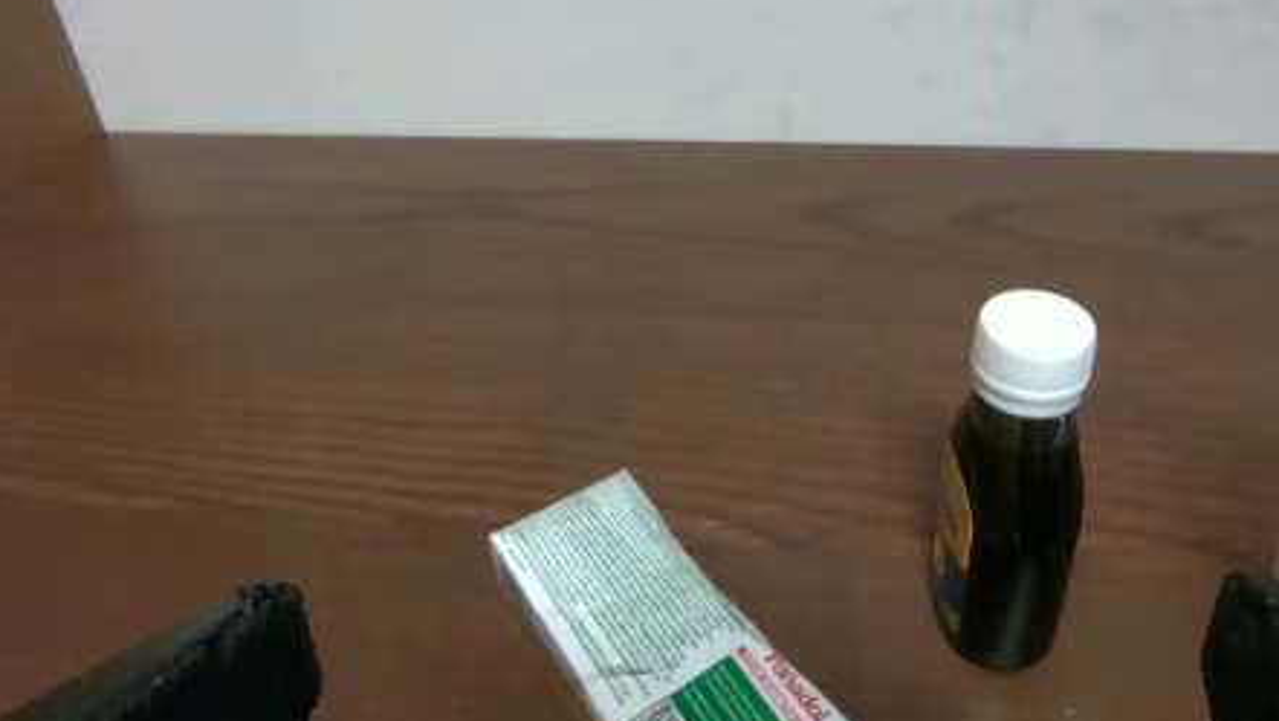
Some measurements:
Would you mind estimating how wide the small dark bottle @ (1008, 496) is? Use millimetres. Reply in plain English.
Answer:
The estimated width of the small dark bottle @ (1008, 496) is 38mm.
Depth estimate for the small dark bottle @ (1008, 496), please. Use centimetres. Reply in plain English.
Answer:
The z-distance from the camera to the small dark bottle @ (1008, 496) is 24.4cm.
